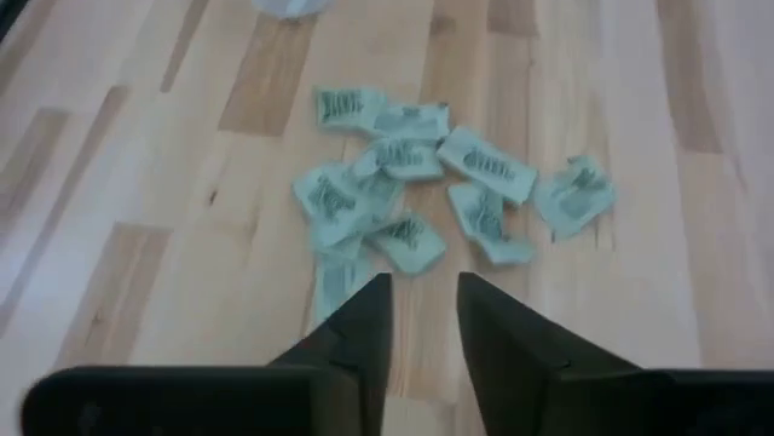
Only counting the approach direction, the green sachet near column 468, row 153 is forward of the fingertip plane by six inches.
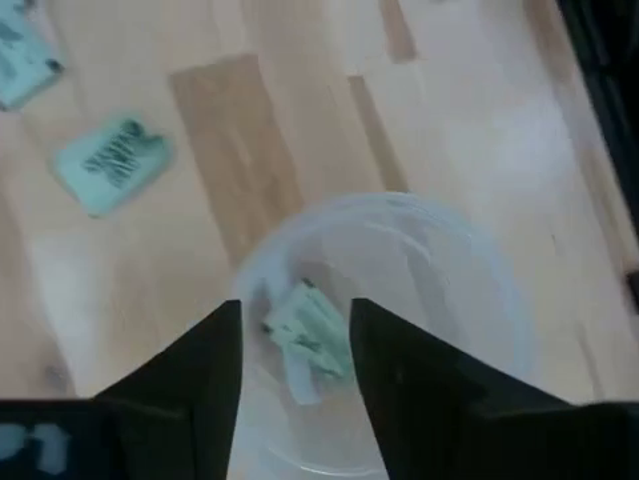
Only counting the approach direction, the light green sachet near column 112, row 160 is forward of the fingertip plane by four inches.
